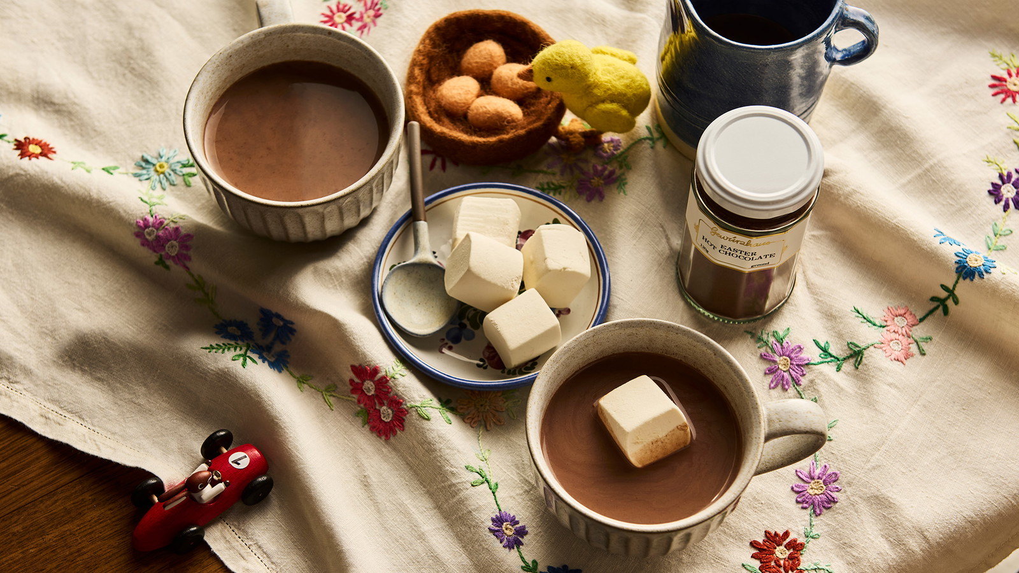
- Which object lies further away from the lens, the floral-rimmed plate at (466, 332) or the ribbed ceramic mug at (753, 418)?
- It's the floral-rimmed plate.
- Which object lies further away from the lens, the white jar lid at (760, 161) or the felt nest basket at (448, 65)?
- It's the felt nest basket.
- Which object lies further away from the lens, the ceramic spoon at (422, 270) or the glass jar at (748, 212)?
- It's the ceramic spoon.
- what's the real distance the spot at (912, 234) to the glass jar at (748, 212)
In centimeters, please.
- About 13.3 cm, straight-line.
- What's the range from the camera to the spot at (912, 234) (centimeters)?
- Approximately 63.7 cm.
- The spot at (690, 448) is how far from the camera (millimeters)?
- 570 mm, roughly.
